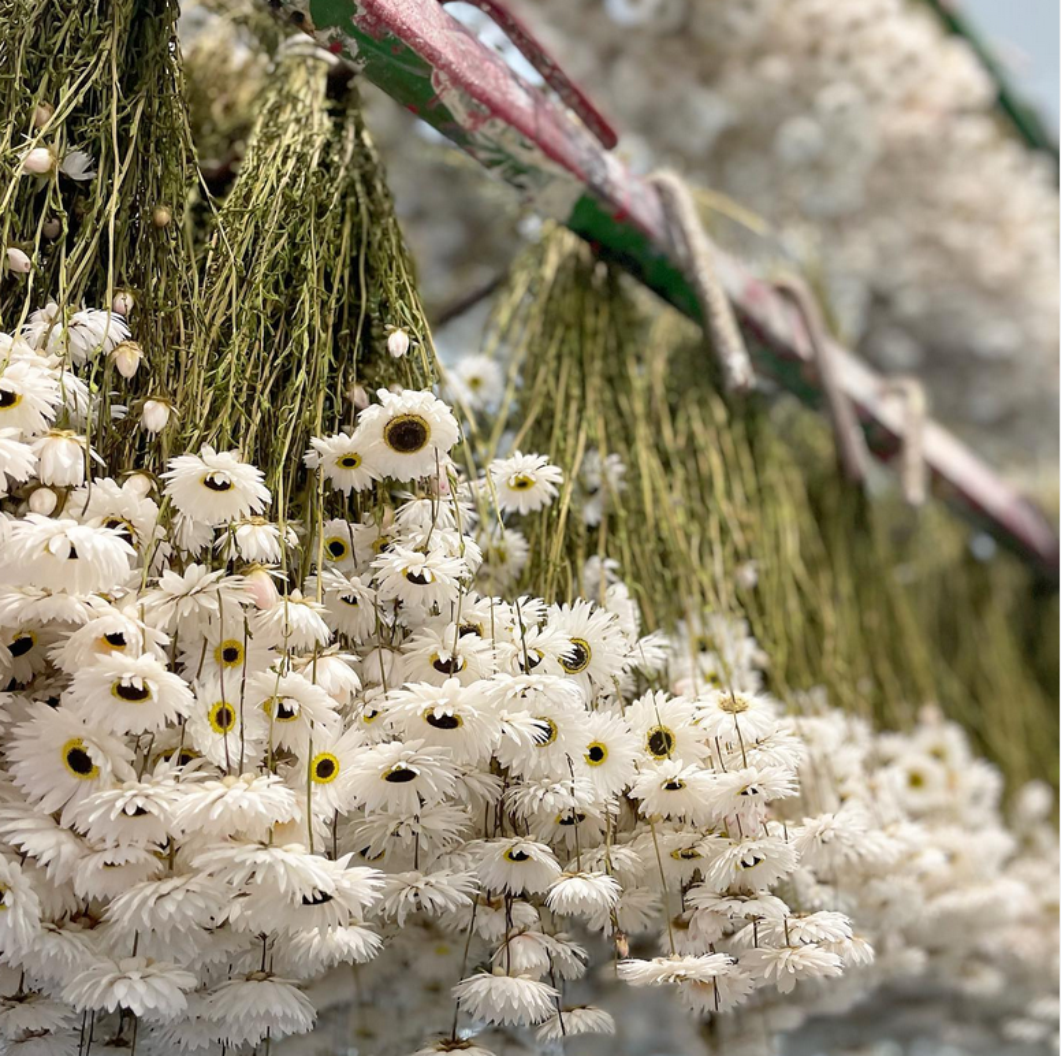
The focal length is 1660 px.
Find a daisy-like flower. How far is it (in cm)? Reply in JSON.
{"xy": [131, 988], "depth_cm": 63.1}
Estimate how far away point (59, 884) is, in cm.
64.5
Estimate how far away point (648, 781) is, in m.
0.72
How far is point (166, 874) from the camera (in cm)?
65.1
